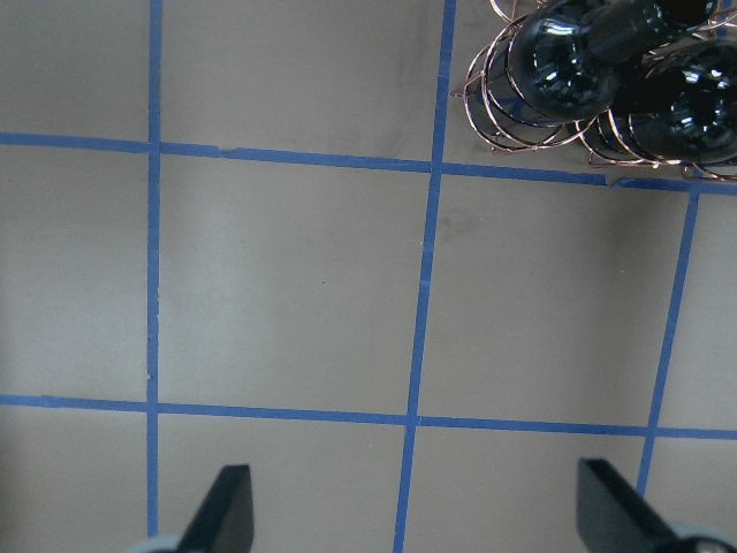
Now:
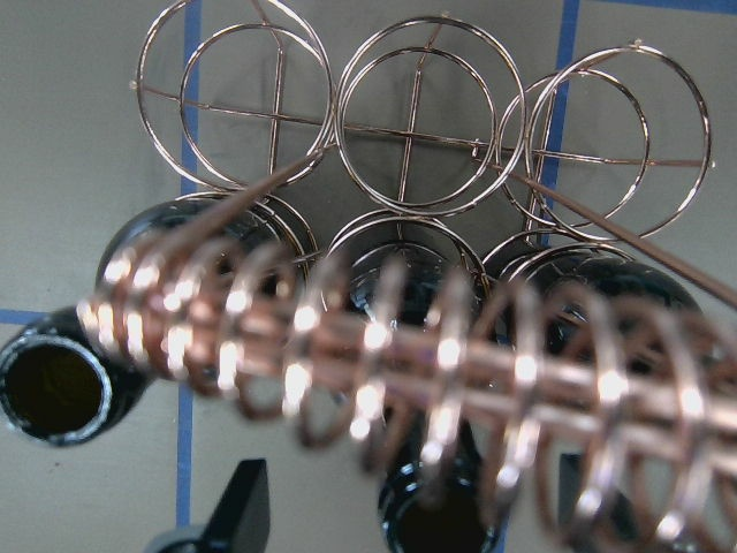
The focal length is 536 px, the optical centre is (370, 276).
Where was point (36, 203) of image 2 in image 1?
[325, 63]
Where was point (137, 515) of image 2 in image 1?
[384, 326]
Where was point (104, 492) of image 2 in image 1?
[359, 307]
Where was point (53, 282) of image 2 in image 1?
[334, 129]
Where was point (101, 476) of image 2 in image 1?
[358, 293]
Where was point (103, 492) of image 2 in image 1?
[358, 307]
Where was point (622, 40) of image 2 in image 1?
out of view
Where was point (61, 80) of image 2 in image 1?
out of view
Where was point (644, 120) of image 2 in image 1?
out of view
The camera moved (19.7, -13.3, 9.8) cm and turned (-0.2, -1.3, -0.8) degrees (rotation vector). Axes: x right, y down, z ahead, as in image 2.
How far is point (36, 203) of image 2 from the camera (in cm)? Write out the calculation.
Same point in image 1: (325, 63)
Lens distortion: small
Without the rotation = (325, 63) rotated by (0.2, 1.3, 0.8) degrees = (340, 61)
Shift in x = 340 − 36 = 304 px
Pixels from centre = 340 − 370 = -30 px
Depth = (focal length × move right − pixels from centre × move ahead) ÷ shift = (536 × 19.7 − (-30) × 9.8) ÷ 304 = (10559.2 − (-294)) ÷ 304 = 10853.2 ÷ 304 = 35.7 cm
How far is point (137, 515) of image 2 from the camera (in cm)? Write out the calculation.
Same point in image 1: (384, 326)
Lens distortion: small
Without the rotation = (384, 326) rotated by (0.2, 1.3, 0.8) degrees = (395, 324)
Shift in x = 395 − 137 = 258 px
Pixels from centre = 395 − 370 = 25 px
Depth = (focal length × move right − pixels from centre × move ahead) ÷ shift = (536 × 19.7 − 25 × 9.8) ÷ 258 = (10559.2 − 245) ÷ 258 = 10314.2 ÷ 258 = 40.0 cm
